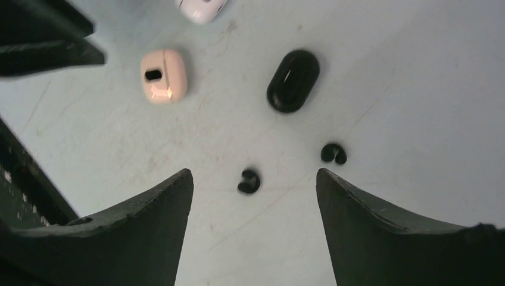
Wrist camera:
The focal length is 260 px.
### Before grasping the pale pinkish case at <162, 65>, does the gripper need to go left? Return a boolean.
true

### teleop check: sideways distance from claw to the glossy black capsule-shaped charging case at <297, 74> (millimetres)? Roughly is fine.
right by 42 millimetres

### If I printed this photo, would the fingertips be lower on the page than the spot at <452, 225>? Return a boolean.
false

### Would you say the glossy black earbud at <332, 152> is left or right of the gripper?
right

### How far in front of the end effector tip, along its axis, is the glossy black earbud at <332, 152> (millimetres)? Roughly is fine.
77 millimetres

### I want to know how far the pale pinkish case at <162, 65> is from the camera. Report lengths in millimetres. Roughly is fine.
251 millimetres

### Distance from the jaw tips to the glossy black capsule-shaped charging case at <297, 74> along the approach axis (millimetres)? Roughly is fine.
127 millimetres

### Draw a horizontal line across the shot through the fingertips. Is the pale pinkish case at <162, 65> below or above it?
above

